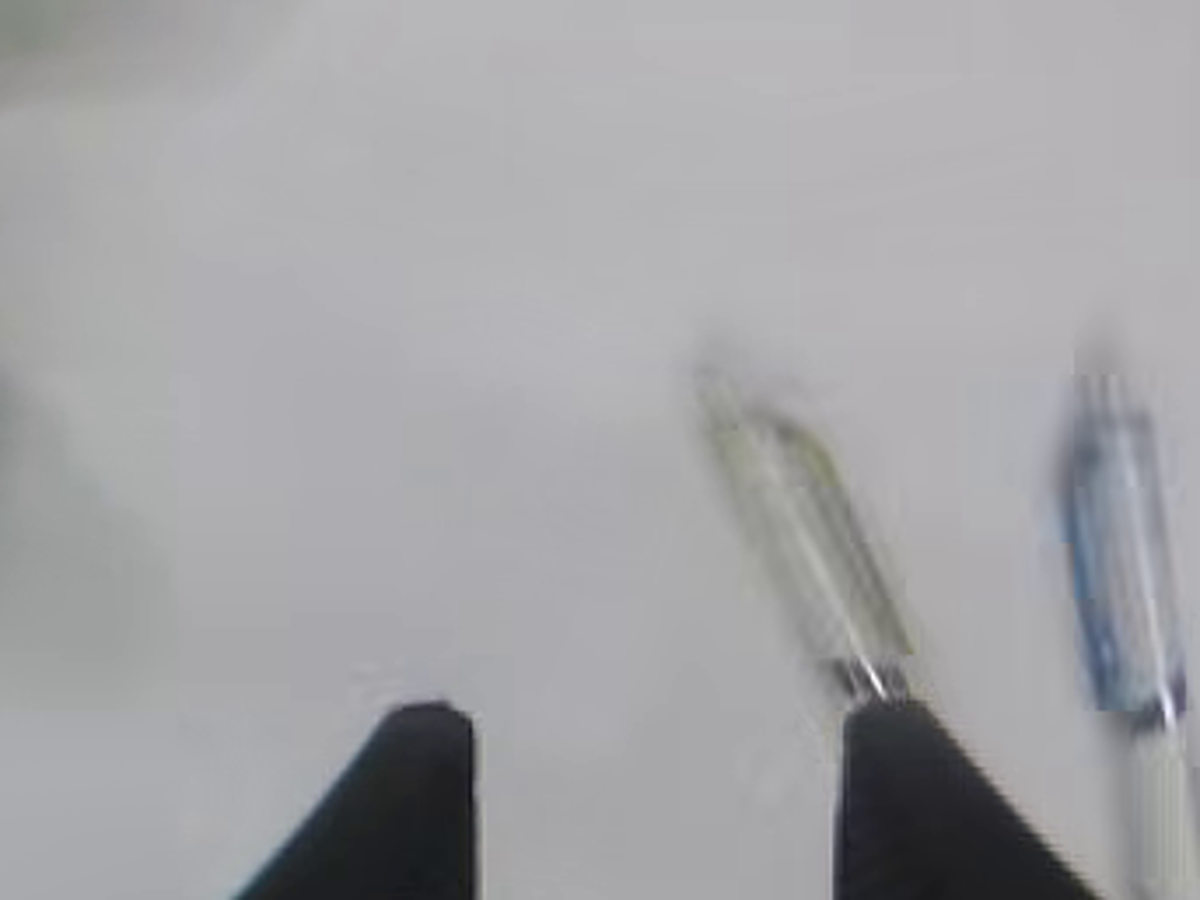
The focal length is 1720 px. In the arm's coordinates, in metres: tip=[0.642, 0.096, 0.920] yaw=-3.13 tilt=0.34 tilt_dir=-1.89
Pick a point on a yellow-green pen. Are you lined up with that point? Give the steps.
Yellow-green pen: at (802, 544)
Spot straight below the gripper: (535, 530)
Offset right in the image ≈ 0.042 m
Offset up in the image ≈ -0.002 m
Image right, in the arm's axes = (cos(yaw), sin(yaw)) = (cos(-3.13), sin(-3.13)) = (-1.000, -0.012)
Image up, in the arm's axes = (-sin(yaw), cos(yaw)) = (0.012, -1.000)
Move = offset right * image right + offset up * image up = 0.042 * (-1.000, -0.012) + (-0.002) * (0.012, -1.000) = (-0.042, 0.001) m
New position = tip + move = (0.642, 0.096) + (-0.042, 0.001) = (0.600, 0.097) m
Length of the move = sqrt((-0.042)^2 + 0.001^2) = 0.042 m
Lined up (within 0.02 m)? 0.042 >= 0.02, so no
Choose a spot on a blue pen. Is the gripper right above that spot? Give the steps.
Blue pen: at (1124, 590)
Spot straight below the gripper: (535, 530)
Offset right in the image ≈ 0.095 m
Offset up in the image ≈ -0.010 m
Image right, in the arm's axes = (cos(yaw), sin(yaw)) = (cos(-3.13), sin(-3.13)) = (-1.000, -0.012)
Image up, in the arm's axes = (-sin(yaw), cos(yaw)) = (0.012, -1.000)
Move = offset right * image right + offset up * image up = 0.095 * (-1.000, -0.012) + (-0.010) * (0.012, -1.000) = (-0.095, 0.009) m
New position = tip + move = (0.642, 0.096) + (-0.095, 0.009) = (0.547, 0.105) m
Length of the move = sqrt((-0.095)^2 + 0.009^2) = 0.095 m
Lined up (within 0.02 m)? 0.095 >= 0.02, so no
